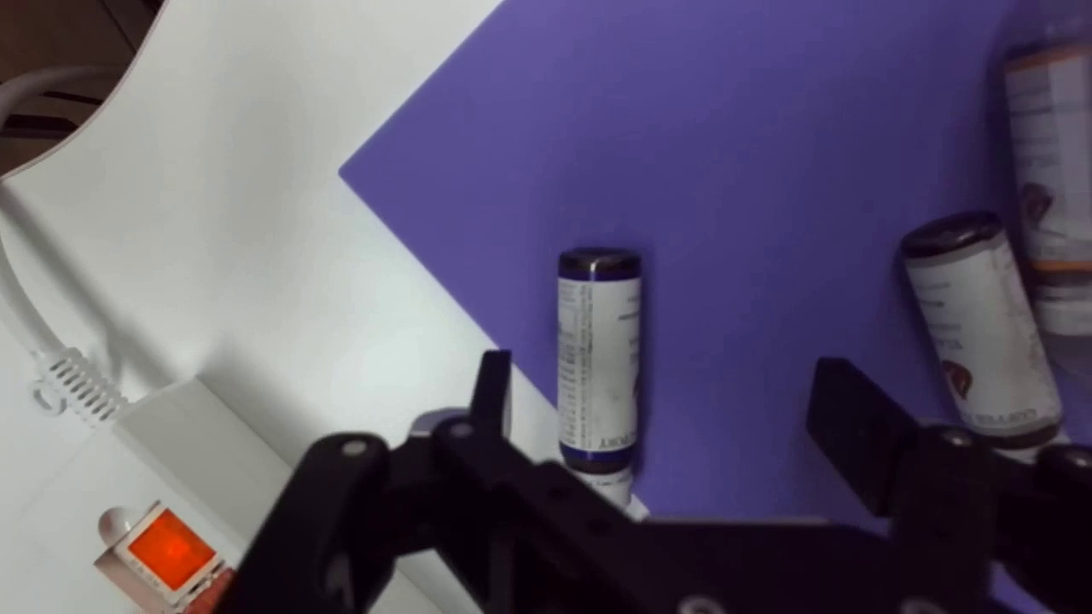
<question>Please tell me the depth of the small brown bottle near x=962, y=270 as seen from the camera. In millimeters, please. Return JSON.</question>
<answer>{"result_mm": 163}</answer>
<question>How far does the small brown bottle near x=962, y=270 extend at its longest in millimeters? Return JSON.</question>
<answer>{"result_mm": 67}</answer>
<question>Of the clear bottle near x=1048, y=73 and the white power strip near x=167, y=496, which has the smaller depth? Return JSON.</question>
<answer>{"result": "clear bottle"}</answer>
